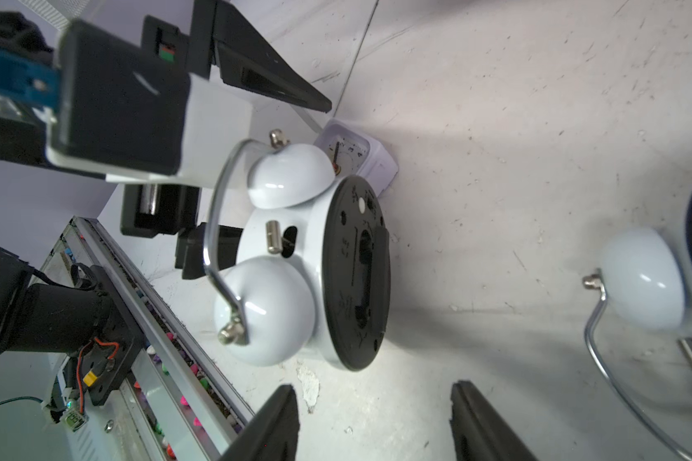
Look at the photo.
**Please report the up or down distance, in the wrist camera image, between the gripper's pointing line and the twin-bell clock at (323, 263).**
Up: 3.6 centimeters

**What forward advance puts the fingertips level with the twin-bell clock at (323, 263)?**
2.3 centimeters

**Is the twin-bell clock at (323, 263) right of the gripper or left of it?**
Left

